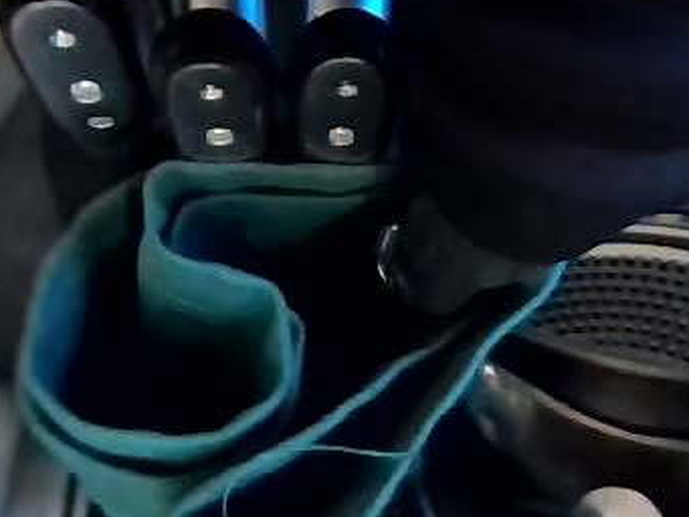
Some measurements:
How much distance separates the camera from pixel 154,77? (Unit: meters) About 0.089 meters from the camera.
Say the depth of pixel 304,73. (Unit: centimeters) 8.8 centimeters, roughly.
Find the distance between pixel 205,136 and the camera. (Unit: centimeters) Pixel 205,136 sits about 9.6 centimeters away.
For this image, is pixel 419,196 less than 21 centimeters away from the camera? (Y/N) Y
